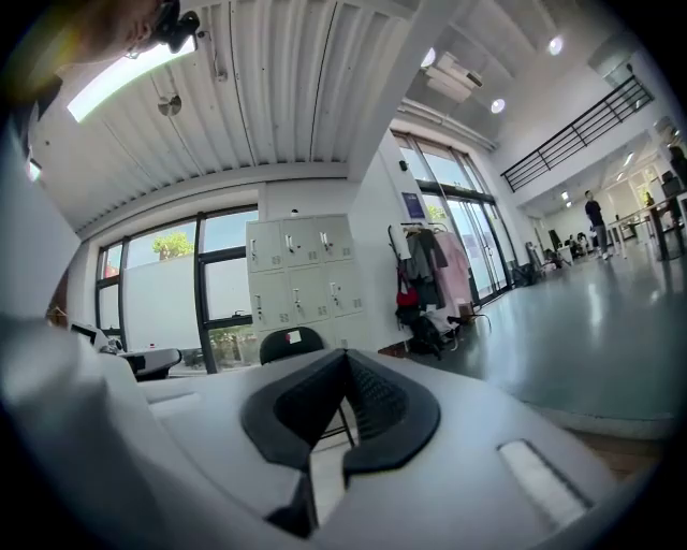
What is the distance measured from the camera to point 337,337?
3.914 feet

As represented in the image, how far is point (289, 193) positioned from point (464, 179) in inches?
181.10

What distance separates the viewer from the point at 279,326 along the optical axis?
3.626ft

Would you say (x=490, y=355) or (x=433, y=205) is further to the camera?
(x=433, y=205)

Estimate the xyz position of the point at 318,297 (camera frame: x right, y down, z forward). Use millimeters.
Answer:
(-228, 198, 1229)

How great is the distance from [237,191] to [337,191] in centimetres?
128.9

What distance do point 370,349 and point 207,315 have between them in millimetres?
1910

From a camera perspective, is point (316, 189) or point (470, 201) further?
point (470, 201)

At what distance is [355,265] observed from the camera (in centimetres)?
136.8

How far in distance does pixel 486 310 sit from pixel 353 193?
2.927 metres

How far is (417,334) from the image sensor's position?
164.1 cm

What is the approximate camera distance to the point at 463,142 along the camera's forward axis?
366.5 cm

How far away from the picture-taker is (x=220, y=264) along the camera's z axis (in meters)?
1.736

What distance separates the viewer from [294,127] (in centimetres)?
137.0

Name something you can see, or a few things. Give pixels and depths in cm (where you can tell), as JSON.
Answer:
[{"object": "blue sign", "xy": [413, 204], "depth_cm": 230.7}, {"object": "coat rack", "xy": [428, 270], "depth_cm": 164.8}, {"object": "mezzanine railing", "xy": [580, 130]}, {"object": "lockers", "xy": [301, 270], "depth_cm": 124.0}]

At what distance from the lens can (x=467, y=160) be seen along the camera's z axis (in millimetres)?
4009

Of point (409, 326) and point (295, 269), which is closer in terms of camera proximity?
point (295, 269)

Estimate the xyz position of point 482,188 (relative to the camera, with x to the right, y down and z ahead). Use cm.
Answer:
(410.8, -253.0, 378.8)
